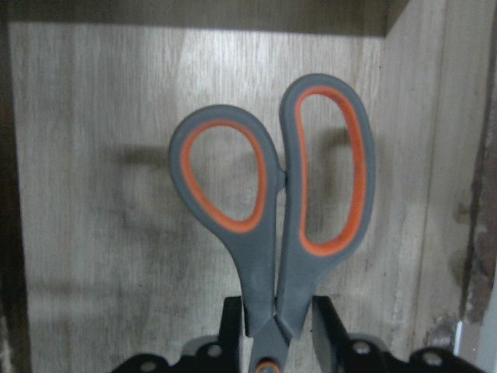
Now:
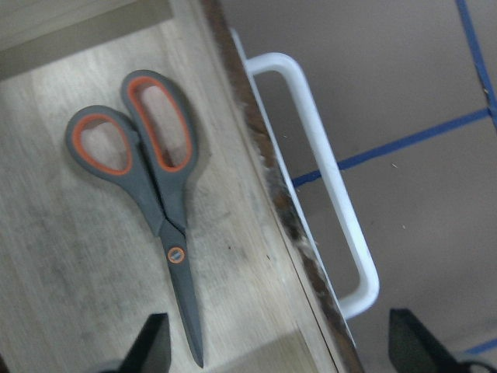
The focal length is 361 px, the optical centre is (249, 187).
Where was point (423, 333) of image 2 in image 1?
on the gripper
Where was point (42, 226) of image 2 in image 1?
[121, 217]
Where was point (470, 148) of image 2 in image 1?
out of view
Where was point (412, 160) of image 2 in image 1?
out of view
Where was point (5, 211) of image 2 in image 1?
[86, 183]
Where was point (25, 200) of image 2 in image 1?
[114, 180]
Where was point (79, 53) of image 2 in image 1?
[254, 32]
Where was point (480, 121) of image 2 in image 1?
out of view
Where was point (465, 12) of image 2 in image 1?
out of view
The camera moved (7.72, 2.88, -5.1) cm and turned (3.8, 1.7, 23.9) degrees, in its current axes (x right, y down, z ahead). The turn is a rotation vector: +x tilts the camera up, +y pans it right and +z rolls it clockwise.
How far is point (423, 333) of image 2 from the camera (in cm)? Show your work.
In image 1: it moves with the camera, so can't triangulate
Depth ≈ 12.3 cm
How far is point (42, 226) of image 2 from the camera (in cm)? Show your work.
In image 1: (121, 217)
Lens distortion: small
With the camera's turn undone = (121, 217) rotated by (-3.8, -1.7, -23.9) degrees = (136, 294)
Shift in x = 136 − 42 = 94 px
Pixels from centre = 136 − 249 = -113 px
Depth = (focal length × move right − pixels from centre × move ahead) / shift = (361 × 7.72 − (-113) × (-5.1)) / 94 = (2786.92 − 576.3) / 94 = 2210.62 / 94 = 23.5 cm
